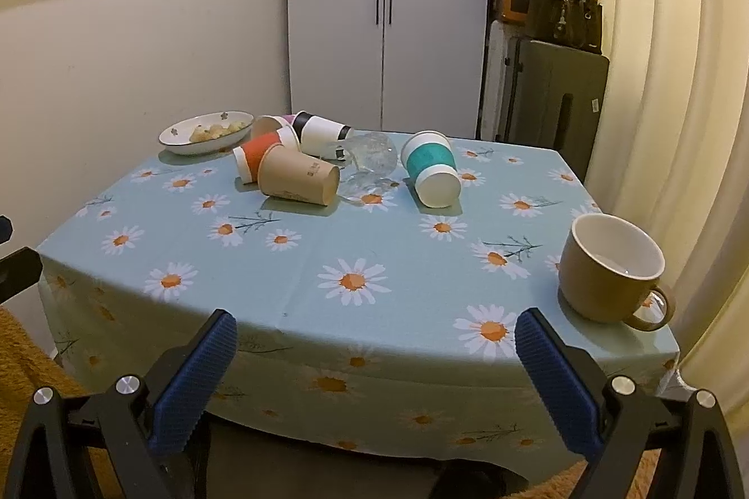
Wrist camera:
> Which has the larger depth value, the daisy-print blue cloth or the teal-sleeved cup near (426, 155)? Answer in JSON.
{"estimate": "teal-sleeved cup"}
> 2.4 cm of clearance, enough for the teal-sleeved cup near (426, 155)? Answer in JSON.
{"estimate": false}
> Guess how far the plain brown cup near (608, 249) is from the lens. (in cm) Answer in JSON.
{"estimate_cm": 29.9}
